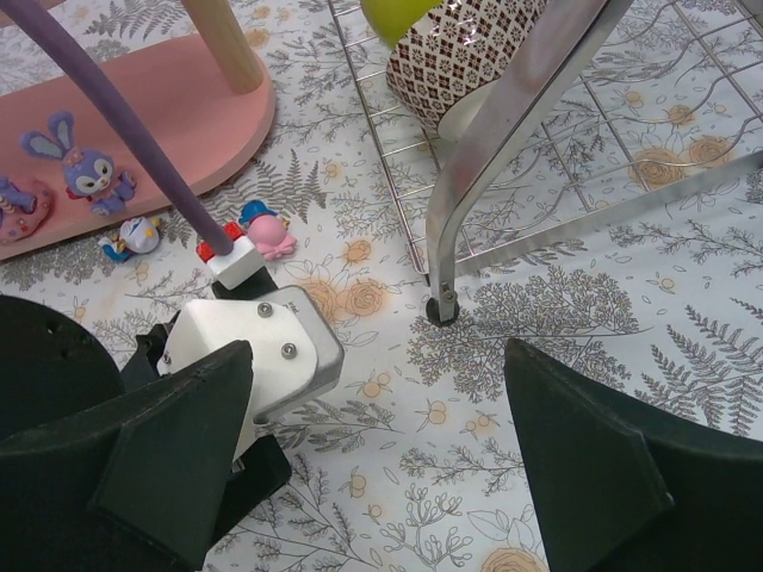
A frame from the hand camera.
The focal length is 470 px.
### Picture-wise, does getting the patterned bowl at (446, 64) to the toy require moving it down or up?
down

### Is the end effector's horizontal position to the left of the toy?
No.

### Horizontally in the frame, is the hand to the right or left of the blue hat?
right

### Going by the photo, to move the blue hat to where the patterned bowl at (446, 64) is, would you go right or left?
right

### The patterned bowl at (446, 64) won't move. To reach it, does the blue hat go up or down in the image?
up

